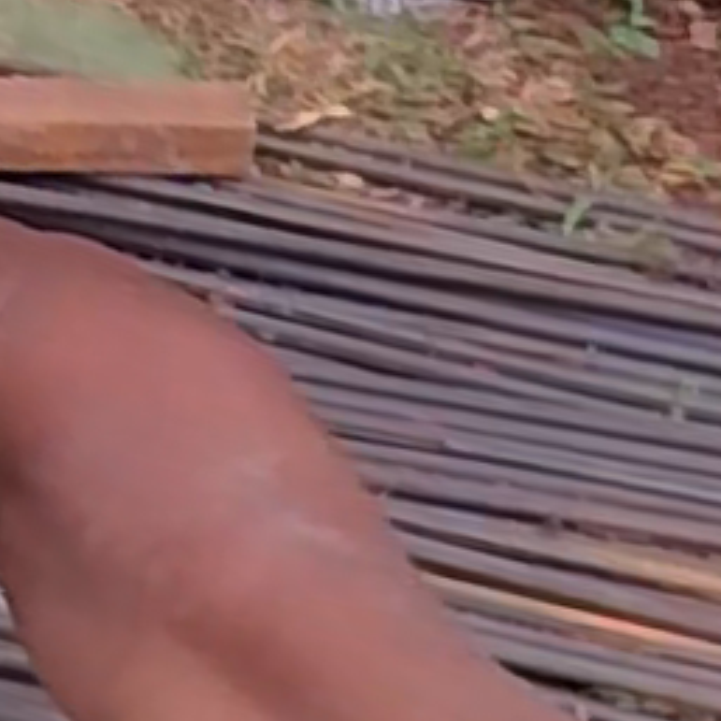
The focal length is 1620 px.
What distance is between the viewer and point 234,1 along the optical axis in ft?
3.666

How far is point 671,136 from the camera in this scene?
105.2 centimetres

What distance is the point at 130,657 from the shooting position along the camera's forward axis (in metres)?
0.287

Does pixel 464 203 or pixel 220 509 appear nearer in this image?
pixel 220 509

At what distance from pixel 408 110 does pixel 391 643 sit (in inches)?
32.65

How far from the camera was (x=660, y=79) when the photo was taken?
3.504 ft

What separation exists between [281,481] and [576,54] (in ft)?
2.725

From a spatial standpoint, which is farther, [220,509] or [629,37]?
[629,37]

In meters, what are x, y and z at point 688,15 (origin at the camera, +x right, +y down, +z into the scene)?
(0.233, -0.244, 1.129)

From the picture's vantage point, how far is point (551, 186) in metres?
1.009

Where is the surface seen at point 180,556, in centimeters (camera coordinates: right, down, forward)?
(-3.1, 3.3, 28.3)

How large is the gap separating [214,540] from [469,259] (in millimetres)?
682

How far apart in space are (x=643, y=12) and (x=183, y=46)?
0.326 metres

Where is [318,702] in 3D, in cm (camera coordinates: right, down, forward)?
(-0.6, 5.1, 24.8)

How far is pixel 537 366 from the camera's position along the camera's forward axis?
0.905 metres

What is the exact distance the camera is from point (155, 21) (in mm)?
1104

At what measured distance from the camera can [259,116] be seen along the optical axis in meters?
0.996

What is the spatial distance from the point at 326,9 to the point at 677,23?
9.77 inches

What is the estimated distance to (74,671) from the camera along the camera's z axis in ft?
0.999

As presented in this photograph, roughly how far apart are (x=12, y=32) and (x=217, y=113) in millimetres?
214
